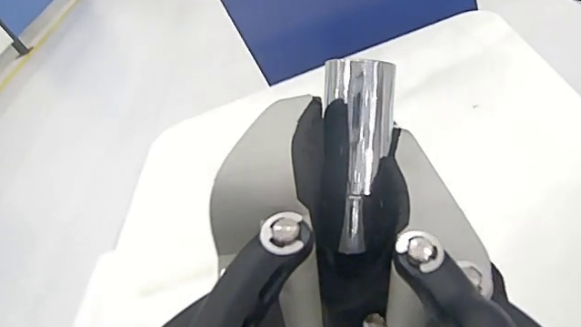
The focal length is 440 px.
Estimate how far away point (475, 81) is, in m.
0.569
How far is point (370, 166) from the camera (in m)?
0.109
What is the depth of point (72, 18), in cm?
411.7
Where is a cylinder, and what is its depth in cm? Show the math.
Pixel: (363, 84)
Edges: (360, 59), (360, 252)
Size in the image = 252 - 59 = 193 px
Actual size ≈ 5.0 cm
Depth = focal length · actual size / size in the image = 440 · 5.0 / 193 = 11.4 cm
